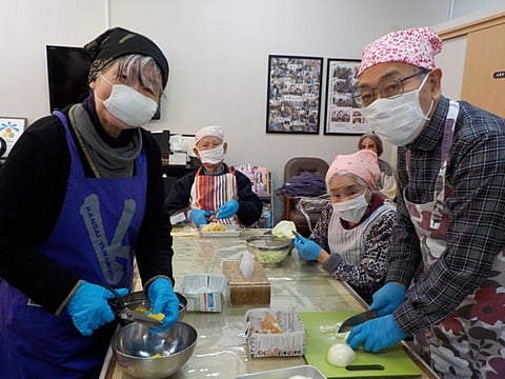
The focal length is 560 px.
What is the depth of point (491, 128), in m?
1.270
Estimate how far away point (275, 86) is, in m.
4.361
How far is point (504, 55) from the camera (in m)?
3.039
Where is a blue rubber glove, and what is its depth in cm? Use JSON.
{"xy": [91, 306], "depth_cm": 125.0}
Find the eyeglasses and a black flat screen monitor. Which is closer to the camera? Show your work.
Eyeglasses: pixel (382, 90), depth: about 138.0 cm
Black flat screen monitor: pixel (71, 77), depth: about 390.0 cm
Depths: 138.0 < 390.0
Closer to the camera: eyeglasses
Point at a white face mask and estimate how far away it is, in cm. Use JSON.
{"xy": [398, 117], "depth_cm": 137.0}
